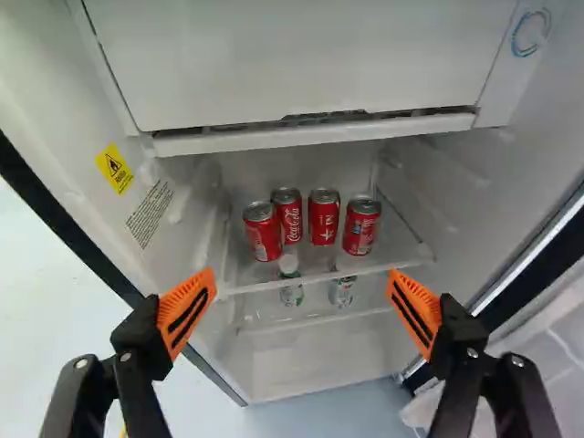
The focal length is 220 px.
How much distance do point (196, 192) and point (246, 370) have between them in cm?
43.9

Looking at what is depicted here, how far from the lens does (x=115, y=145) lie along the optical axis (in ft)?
0.56

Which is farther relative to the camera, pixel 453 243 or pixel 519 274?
pixel 453 243

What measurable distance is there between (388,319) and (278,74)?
63.1cm

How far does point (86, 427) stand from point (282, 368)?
0.60m

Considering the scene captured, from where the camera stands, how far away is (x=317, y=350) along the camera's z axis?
62.2cm

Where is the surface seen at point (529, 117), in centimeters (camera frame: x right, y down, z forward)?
(24.3, -11.8, 22.2)

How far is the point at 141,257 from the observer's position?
0.19 m

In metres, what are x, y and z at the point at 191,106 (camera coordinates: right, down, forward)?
(-0.092, -0.102, 0.181)

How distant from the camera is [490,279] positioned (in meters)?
0.30

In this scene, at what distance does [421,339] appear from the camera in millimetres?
131

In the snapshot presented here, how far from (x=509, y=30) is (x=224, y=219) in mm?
474

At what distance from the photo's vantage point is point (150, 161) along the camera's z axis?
8.47 inches

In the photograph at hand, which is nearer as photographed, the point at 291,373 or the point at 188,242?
the point at 188,242

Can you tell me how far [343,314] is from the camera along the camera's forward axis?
0.51 m

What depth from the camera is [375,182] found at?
0.58m

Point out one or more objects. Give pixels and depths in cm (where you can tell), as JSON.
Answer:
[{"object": "clear shelf", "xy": [329, 276]}, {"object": "small white-lined fridge", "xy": [301, 365], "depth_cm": 59.7}]

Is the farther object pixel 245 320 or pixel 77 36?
pixel 245 320
